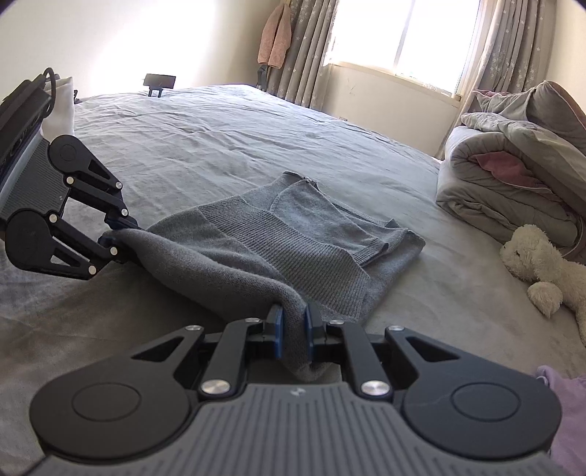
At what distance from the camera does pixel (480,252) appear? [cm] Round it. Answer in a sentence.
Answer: The depth is 45 centimetres.
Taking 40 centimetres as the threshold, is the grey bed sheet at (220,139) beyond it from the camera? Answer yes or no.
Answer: yes
